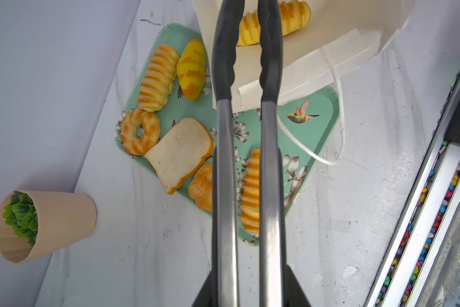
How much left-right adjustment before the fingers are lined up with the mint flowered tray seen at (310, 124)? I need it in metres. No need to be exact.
It's 0.11 m right.
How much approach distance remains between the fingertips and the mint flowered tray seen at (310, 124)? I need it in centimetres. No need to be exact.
Looks like 29 cm.
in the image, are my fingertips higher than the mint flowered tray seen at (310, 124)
No.
